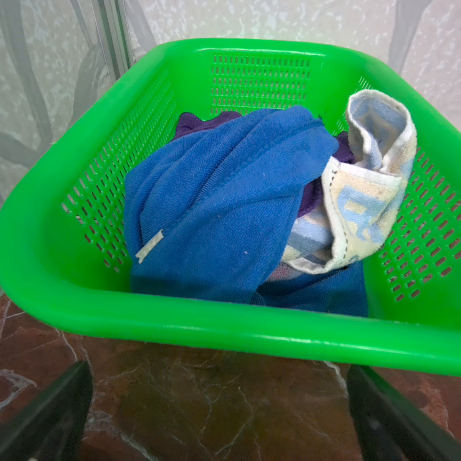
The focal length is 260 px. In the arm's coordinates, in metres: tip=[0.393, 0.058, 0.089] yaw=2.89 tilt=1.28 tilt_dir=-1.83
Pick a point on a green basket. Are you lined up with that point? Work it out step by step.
Green basket: at (251, 331)
Going straight down, the gripper lands at: (214, 431)
Gap right in the picture ≈ 0.010 m
Gap up in the picture ≈ 0.008 m
Picture right, in the arm's axes = (cos(yaw), sin(yaw)) = (cos(2.89), sin(2.89)) = (-0.969, 0.249)
Picture up, in the arm's axes = (-sin(yaw), cos(yaw)) = (-0.249, -0.969)
Move = gap right × picture right + gap up × picture up = 0.010 × (-0.969, 0.249) + 0.008 × (-0.249, -0.969) = (-0.012, -0.005) m
Goal = tip + move = (0.393, 0.058) + (-0.012, -0.005) = (0.381, 0.053) m
Distance to move = √((-0.012)² + (-0.005)²) = 0.013 m
Lined up (within 0.02 m)? 0.013 < 0.02, so yes
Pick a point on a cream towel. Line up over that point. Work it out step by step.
Cream towel: at (367, 200)
Going straight down, the gripper lands at: (214, 431)
Gap right in the picture ≈ 0.107 m
Gap up in the picture ≈ 0.111 m
Picture right, in the arm's axes = (cos(yaw), sin(yaw)) = (cos(2.89), sin(2.89)) = (-0.969, 0.249)
Picture up, in the arm's axes = (-sin(yaw), cos(yaw)) = (-0.249, -0.969)
Move = gap right × picture right + gap up × picture up = 0.107 × (-0.969, 0.249) + 0.111 × (-0.249, -0.969) = (-0.131, -0.081) m
Goal = tip + move = (0.393, 0.058) + (-0.131, -0.081) = (0.262, -0.023) m
Distance to move = √((-0.131)² + (-0.081)²) = 0.154 m
Lined up already (within 0.02 m)? 0.154 ≥ 0.02, so no
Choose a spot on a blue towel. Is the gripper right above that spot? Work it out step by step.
Blue towel: at (211, 208)
Going straight down, the gripper lands at: (214, 431)
Gap right in the picture ≈ -0.003 m
Gap up in the picture ≈ 0.078 m
Picture right, in the arm's axes = (cos(yaw), sin(yaw)) = (cos(2.89), sin(2.89)) = (-0.969, 0.249)
Picture up, in the arm's axes = (-sin(yaw), cos(yaw)) = (-0.249, -0.969)
Move = gap right × picture right + gap up × picture up = -0.003 × (-0.969, 0.249) + 0.078 × (-0.249, -0.969) = (-0.017, -0.076) m
Goal = tip + move = (0.393, 0.058) + (-0.017, -0.076) = (0.376, -0.018) m
Distance to move = √((-0.017)² + (-0.076)²) = 0.078 m
Lined up (within 0.02 m)? 0.078 ≥ 0.02, so no
